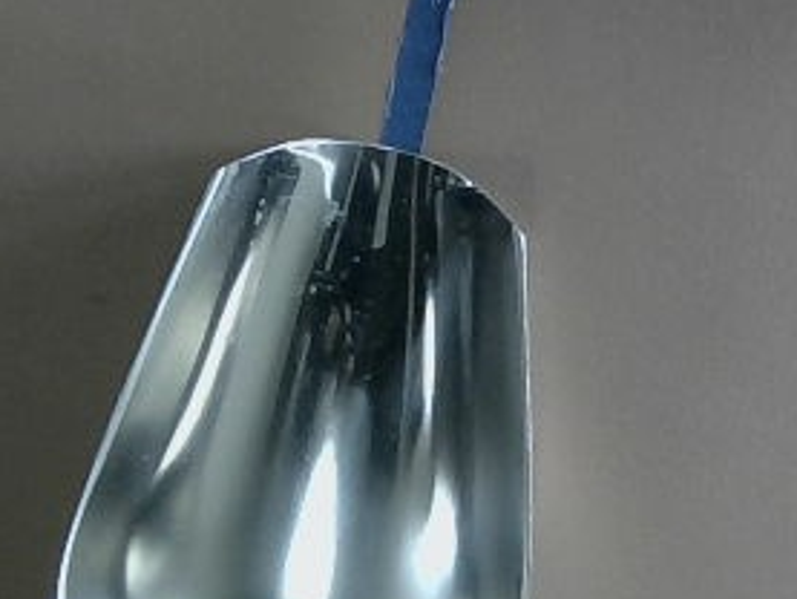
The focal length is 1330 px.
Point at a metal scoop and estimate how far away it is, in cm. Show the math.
Pixel: (294, 568)
Edge pixels: (67, 550), (527, 550)
Span in pixels = 527 - 67 = 460 px
True span ≈ 9.9 cm
Distance from the camera = focal length · true span / span in pixels = 1330 · 9.9 / 460 = 28.6 cm
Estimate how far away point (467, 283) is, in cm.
30.2
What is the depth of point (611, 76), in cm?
31.3
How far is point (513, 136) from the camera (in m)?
0.314
